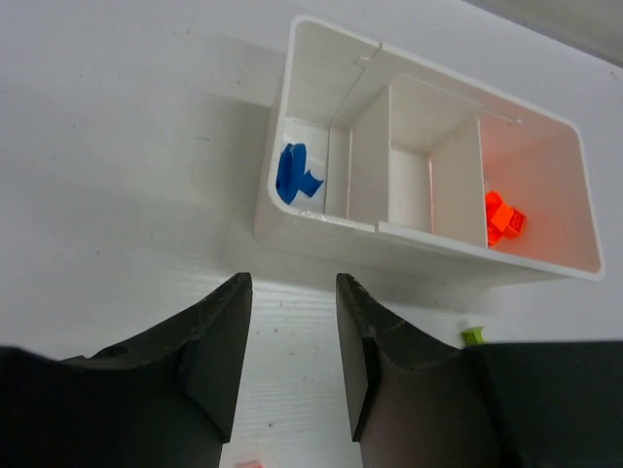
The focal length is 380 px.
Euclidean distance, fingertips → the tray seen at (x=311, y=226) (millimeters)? 78 millimeters
